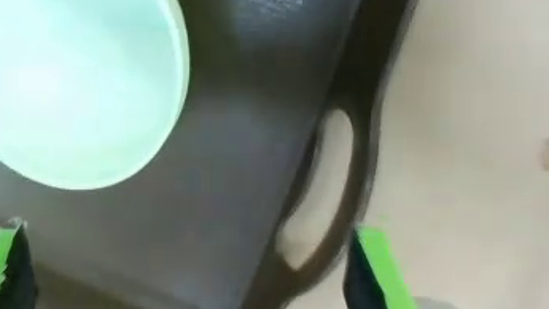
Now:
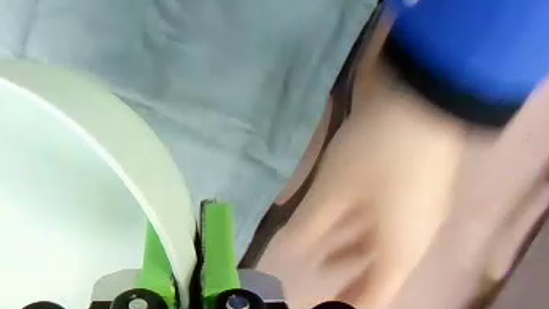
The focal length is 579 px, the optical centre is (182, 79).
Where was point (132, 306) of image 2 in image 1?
on the gripper
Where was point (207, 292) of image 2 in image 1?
on the gripper
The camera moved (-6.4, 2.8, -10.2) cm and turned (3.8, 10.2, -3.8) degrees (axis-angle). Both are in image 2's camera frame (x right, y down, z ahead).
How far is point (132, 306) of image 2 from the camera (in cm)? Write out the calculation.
Same point in image 1: it moves with the camera, so can't triangulate
Depth ≈ 10.4 cm
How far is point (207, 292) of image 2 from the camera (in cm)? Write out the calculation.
Same point in image 1: it moves with the camera, so can't triangulate
Depth ≈ 11.3 cm
